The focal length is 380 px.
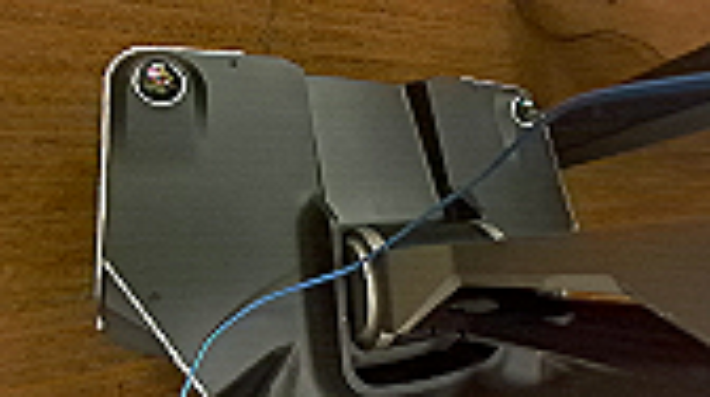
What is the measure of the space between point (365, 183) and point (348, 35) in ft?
1.62

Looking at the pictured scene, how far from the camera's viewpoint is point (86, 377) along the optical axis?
0.59m

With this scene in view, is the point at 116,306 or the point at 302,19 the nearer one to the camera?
the point at 116,306

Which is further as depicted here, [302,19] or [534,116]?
[302,19]

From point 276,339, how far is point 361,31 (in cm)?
72.7

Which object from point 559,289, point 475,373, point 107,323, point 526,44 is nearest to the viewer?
point 559,289

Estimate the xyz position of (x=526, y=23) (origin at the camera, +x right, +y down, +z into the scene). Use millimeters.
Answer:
(483, -496, 1080)

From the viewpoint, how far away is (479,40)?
3.322 ft

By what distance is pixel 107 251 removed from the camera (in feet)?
1.19

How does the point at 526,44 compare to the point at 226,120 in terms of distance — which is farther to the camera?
the point at 526,44

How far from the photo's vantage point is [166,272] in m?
0.37

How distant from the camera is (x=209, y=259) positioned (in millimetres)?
388

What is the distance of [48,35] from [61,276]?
399mm

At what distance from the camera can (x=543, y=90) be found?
1.05 metres

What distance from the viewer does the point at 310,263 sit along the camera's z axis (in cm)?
41.5

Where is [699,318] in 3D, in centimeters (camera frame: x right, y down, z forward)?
(13.1, 4.6, 14.6)

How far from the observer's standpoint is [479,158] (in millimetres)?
572

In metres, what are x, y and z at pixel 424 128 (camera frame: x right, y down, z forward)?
(0.104, -0.105, 0.573)

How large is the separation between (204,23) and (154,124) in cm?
43.0

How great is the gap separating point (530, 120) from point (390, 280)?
436mm

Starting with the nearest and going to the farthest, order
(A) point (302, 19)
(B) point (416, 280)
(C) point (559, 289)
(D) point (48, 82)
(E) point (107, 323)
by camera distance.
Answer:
(C) point (559, 289) < (B) point (416, 280) < (E) point (107, 323) < (D) point (48, 82) < (A) point (302, 19)

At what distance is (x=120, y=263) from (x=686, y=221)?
41.6 centimetres

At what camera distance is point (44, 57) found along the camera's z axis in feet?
2.07
